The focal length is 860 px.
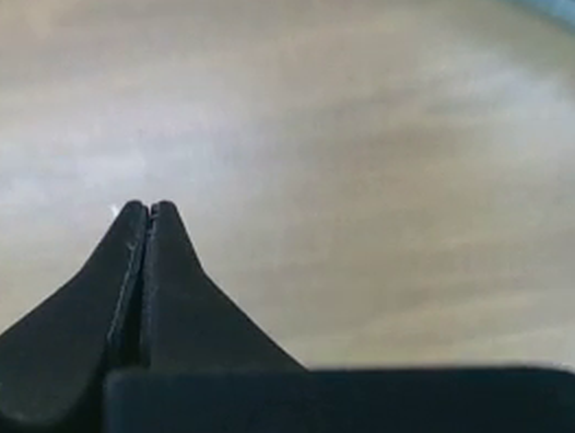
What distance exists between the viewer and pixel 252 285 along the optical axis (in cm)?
37.5

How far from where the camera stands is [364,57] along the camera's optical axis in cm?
35.8

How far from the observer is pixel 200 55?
369 mm

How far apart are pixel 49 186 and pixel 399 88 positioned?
0.16m

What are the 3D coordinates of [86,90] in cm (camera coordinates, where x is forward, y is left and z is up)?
(38.0, 9.1, 5.7)

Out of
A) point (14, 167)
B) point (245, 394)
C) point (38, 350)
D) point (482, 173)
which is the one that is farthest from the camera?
point (14, 167)

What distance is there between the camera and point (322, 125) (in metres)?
0.36

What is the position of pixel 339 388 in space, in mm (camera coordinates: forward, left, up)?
(35, -2, -7)

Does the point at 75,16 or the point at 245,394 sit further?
the point at 75,16

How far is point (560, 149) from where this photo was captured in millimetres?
348

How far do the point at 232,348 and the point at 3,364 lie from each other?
0.02 m

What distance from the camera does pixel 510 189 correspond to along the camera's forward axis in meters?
0.35

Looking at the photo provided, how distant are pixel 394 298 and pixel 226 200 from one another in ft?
0.27

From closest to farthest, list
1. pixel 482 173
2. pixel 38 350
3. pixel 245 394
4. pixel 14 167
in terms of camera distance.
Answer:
pixel 245 394 < pixel 38 350 < pixel 482 173 < pixel 14 167

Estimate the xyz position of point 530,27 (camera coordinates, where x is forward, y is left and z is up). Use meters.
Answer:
(0.345, -0.095, 0.075)

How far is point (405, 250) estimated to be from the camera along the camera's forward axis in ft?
1.19

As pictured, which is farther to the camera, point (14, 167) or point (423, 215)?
point (14, 167)

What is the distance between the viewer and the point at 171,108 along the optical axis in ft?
1.23

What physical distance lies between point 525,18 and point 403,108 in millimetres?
59

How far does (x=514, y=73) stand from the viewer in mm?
348

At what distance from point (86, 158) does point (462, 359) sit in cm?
18.1
